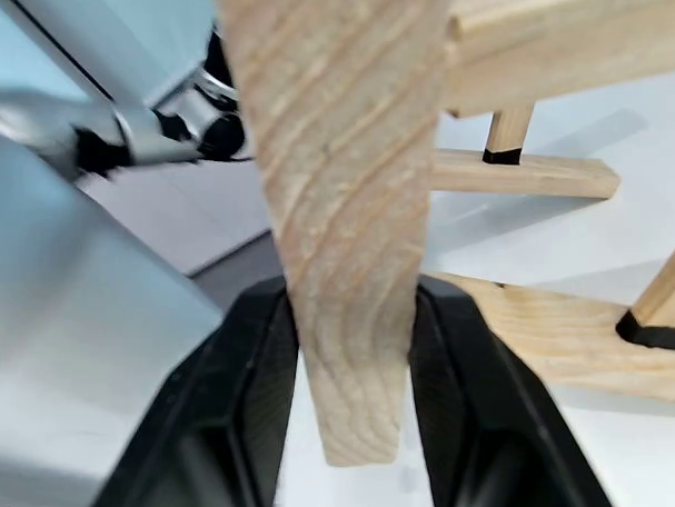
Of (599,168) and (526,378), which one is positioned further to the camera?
(599,168)

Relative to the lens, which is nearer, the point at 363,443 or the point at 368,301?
the point at 368,301

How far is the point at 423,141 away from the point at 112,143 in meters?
0.378

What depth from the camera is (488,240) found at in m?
0.316

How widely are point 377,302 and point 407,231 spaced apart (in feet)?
0.060

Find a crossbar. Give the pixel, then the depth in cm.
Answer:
(520, 175), 26.6 cm

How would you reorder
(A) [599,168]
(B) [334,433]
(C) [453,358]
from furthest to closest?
(A) [599,168]
(B) [334,433]
(C) [453,358]

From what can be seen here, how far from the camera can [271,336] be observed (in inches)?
2.60

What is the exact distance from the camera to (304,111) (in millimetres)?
64

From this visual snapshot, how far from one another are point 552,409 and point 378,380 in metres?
0.044

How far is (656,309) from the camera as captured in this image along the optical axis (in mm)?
144

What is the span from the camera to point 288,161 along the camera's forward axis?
0.221 ft

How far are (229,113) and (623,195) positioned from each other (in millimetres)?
384

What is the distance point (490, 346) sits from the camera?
6.2 centimetres

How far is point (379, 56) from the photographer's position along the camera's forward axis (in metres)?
0.060

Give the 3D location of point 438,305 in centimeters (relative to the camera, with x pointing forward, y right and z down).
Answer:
(7.1, 2.2, 1.1)

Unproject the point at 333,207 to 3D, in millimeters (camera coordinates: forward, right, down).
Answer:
(70, -1, -9)

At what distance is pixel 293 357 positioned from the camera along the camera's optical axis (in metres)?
0.080
